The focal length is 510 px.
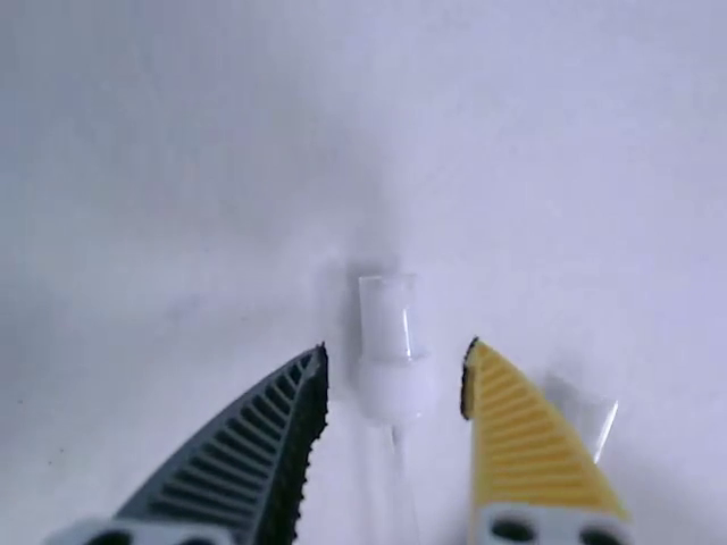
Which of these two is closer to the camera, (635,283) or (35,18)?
(35,18)

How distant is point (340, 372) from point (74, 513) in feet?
0.289

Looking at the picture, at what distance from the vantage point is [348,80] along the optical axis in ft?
0.521

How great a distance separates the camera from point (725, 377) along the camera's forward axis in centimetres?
19.7

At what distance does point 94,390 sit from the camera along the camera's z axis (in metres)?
0.152

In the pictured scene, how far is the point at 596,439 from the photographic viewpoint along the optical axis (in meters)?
0.185

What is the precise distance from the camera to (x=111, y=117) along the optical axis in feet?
0.478

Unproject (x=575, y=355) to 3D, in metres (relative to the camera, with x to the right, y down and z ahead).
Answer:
(0.074, 0.029, 0.181)

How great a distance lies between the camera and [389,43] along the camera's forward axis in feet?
0.529

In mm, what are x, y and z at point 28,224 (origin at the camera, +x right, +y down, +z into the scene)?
(-93, -14, 143)

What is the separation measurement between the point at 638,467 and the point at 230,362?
0.152 meters

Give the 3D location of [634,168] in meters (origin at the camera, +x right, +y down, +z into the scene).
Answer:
(0.096, -0.038, 0.184)

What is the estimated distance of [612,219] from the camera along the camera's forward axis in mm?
182

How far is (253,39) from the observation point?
0.500 ft

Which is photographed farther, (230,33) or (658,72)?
(658,72)

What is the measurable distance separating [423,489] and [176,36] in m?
0.160

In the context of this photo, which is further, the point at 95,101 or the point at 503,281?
the point at 503,281

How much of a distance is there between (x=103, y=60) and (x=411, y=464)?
154 millimetres

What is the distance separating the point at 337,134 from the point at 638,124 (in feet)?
0.358

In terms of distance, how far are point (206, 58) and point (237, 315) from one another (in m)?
0.076

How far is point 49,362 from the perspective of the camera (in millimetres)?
149
